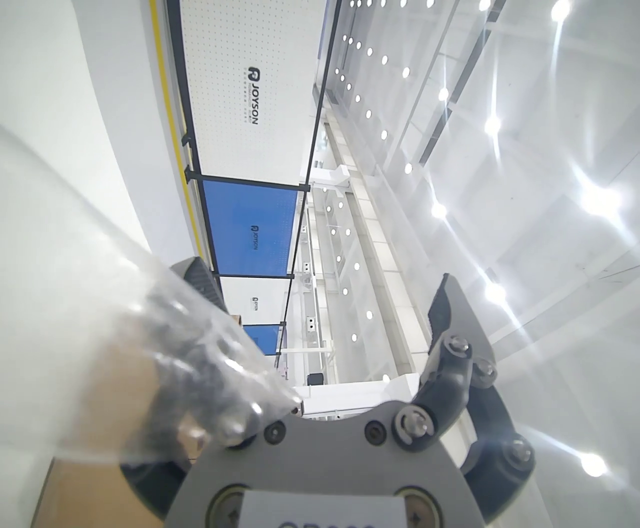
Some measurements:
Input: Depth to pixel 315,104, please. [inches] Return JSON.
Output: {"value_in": 82.0}
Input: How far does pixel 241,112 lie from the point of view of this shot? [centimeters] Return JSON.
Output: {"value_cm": 189.6}
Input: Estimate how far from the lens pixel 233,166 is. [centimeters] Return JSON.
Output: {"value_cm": 222.3}
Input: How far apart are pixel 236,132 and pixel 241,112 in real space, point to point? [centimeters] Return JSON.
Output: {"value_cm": 17.1}
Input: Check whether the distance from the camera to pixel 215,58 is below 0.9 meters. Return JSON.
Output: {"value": false}
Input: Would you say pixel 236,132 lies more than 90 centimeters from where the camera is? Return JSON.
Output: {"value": true}
